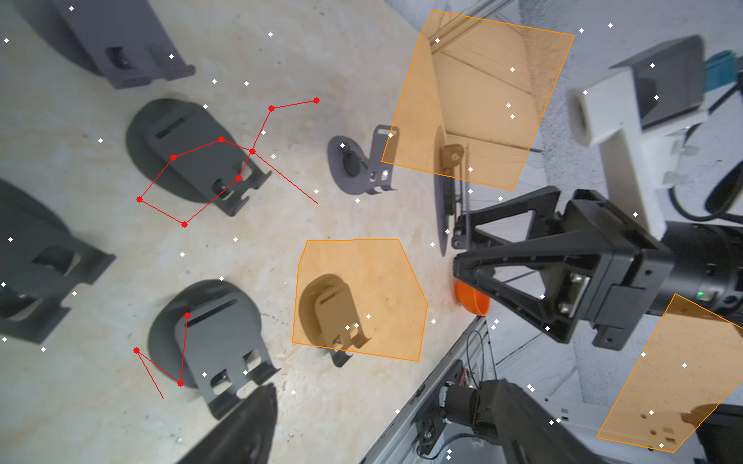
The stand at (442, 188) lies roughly 13 centimeters from the fingertips.
